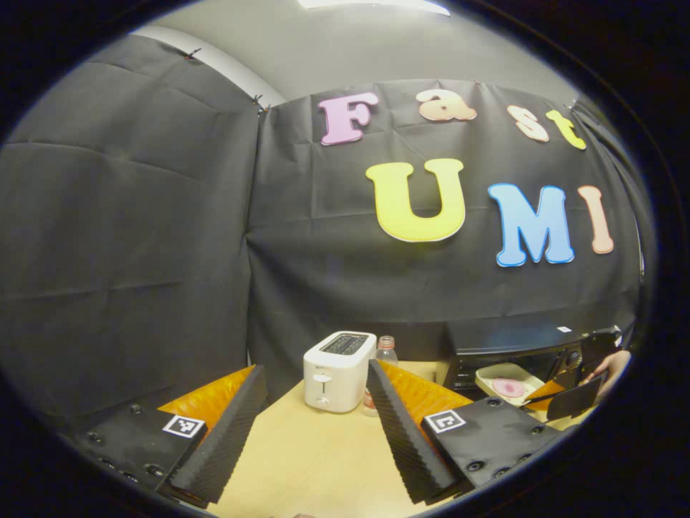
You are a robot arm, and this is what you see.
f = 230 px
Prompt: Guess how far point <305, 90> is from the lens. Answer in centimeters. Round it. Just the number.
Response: 204

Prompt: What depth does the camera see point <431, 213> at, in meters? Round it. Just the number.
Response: 0.76

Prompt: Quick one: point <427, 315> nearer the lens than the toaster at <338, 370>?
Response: No

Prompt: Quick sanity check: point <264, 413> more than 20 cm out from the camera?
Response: Yes

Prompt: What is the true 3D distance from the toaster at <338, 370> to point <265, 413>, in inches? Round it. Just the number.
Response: 10

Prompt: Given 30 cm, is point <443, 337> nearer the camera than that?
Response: No

